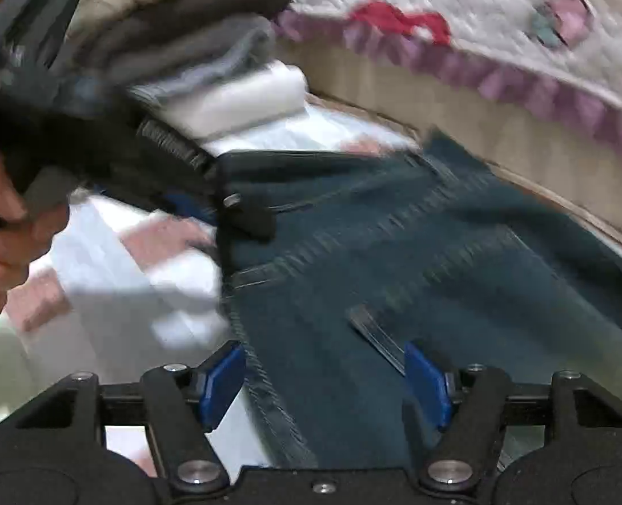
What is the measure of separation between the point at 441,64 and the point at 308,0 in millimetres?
270

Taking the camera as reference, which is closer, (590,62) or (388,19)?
(590,62)

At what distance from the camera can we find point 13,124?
139mm

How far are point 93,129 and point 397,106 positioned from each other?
49.9 centimetres

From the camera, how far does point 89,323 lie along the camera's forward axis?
0.979 feet

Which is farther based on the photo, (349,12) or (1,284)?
(349,12)

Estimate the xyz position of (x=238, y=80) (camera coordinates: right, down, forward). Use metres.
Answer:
(-0.093, -0.219, 0.508)

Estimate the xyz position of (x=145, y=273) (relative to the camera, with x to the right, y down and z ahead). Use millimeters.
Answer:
(-141, 18, 345)

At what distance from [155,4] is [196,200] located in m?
0.36

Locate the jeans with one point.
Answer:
(446, 257)

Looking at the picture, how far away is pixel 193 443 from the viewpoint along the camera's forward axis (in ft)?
0.21

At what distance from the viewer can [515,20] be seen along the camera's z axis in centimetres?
38.9

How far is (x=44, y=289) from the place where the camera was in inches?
12.79

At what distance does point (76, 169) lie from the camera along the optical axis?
6.79 inches

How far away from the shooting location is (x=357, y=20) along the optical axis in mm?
554

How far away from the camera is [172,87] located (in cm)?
45.7

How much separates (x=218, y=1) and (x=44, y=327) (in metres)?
0.41

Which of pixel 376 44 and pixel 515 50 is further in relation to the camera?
pixel 376 44
